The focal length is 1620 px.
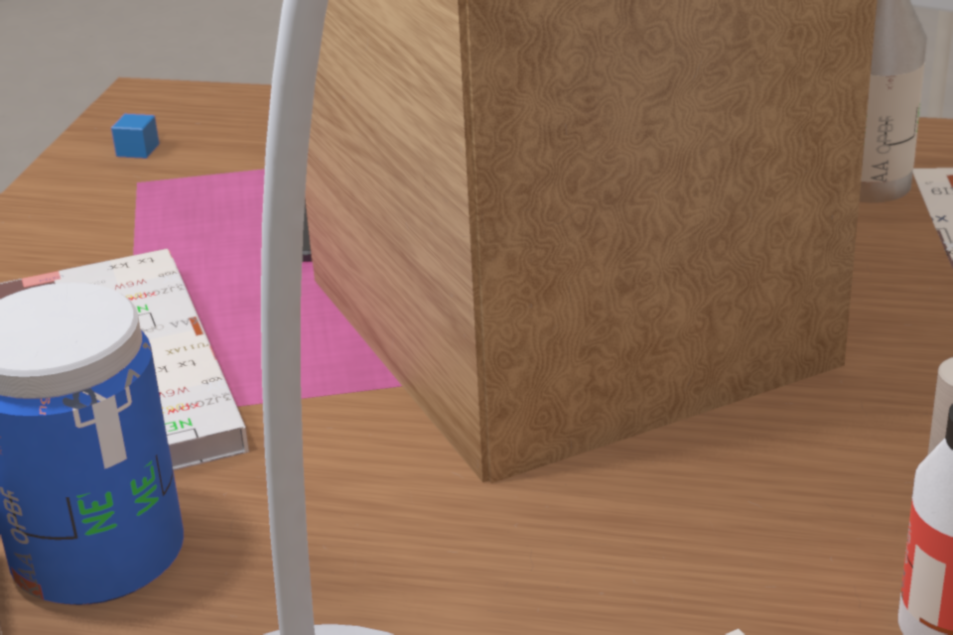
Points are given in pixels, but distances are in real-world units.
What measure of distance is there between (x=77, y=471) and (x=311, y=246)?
1.024ft

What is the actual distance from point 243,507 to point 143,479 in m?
0.090

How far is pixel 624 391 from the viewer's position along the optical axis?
838 mm

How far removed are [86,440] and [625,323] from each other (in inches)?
10.73

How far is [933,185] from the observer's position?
1084 mm

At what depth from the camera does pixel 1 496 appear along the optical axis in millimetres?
733

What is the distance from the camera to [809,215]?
0.839 m

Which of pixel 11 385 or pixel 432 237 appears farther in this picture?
pixel 432 237

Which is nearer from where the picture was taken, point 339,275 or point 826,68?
point 826,68

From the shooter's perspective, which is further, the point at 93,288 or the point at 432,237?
the point at 432,237

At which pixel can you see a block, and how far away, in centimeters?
(135, 136), 116.3 centimeters

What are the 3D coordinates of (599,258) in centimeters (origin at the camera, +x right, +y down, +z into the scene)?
(6.0, -2.9, 78.9)

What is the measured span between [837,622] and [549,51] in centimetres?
28.6

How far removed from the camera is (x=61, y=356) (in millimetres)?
699

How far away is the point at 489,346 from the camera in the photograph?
78.4 cm

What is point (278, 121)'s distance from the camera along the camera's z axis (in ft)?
1.724

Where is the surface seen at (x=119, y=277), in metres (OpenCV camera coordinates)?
(-0.218, -0.025, 0.990)

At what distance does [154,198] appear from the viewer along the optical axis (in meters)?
1.116
